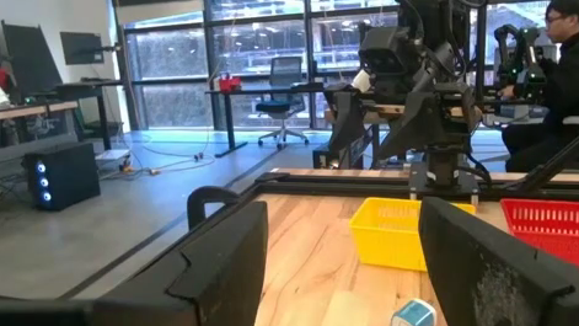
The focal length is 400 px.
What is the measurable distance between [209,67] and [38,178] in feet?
7.549

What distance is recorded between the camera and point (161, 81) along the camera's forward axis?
202.31 inches

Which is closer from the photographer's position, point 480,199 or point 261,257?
point 261,257

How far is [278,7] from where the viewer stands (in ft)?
14.785

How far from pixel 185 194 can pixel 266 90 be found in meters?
1.716

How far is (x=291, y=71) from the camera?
182.38 inches

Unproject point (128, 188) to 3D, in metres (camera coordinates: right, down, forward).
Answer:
(-1.483, 0.235, 3.781)

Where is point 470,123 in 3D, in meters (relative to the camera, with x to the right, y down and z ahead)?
(0.186, -0.040, 0.398)

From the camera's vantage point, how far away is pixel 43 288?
7.115 ft

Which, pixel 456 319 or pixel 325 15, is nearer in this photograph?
pixel 456 319

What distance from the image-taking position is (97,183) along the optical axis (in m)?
3.687

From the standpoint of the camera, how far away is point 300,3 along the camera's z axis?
14.498ft

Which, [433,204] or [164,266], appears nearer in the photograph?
[164,266]

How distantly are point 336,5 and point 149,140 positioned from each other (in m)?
2.882

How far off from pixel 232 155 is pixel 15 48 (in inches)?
89.88

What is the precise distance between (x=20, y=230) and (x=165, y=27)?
2.968 meters

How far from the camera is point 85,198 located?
3.574 metres

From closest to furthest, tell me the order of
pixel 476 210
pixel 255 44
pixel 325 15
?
1. pixel 476 210
2. pixel 325 15
3. pixel 255 44

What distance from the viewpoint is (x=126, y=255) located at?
2.475 metres

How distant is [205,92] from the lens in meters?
4.850

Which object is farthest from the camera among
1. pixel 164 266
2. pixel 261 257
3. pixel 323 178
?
pixel 323 178

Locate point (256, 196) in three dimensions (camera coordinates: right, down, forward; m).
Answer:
(-0.066, 0.067, 0.821)

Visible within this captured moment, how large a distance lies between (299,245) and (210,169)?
3.674 metres
